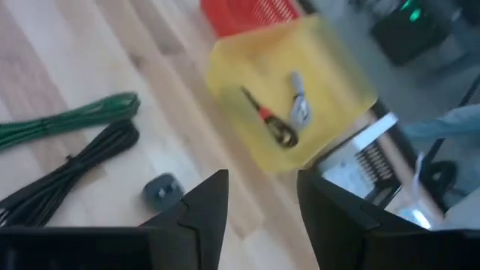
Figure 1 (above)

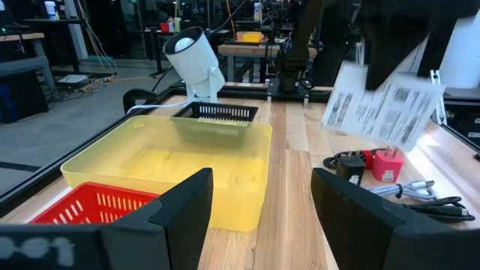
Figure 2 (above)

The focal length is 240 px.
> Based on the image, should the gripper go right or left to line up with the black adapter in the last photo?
Right
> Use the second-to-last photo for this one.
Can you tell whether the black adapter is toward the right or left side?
Left
